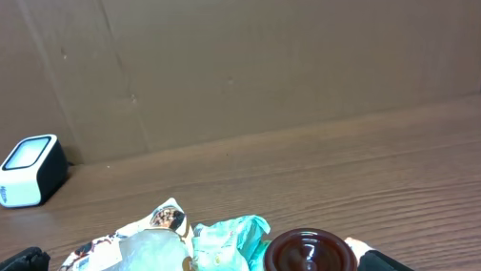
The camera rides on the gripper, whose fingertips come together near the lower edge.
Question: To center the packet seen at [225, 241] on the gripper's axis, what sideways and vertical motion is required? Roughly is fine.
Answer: right by 1 cm / down by 13 cm

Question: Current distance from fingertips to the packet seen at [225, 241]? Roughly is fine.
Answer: approx. 21 cm

